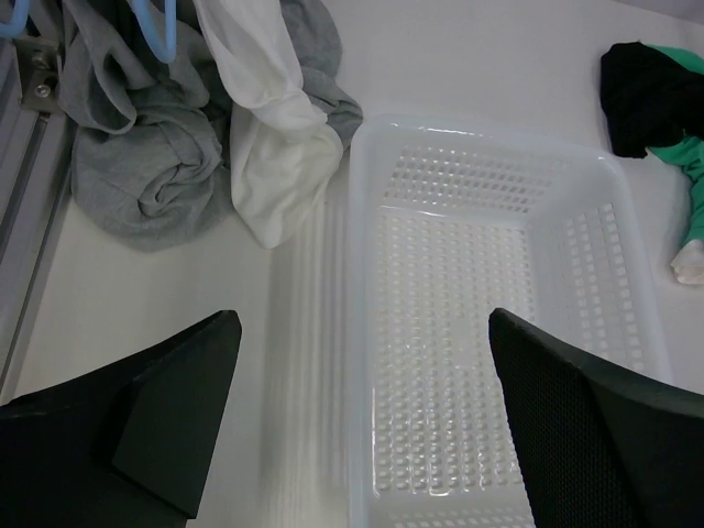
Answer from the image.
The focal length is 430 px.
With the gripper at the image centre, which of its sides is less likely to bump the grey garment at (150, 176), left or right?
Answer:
right
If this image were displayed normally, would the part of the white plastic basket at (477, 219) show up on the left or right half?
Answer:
right
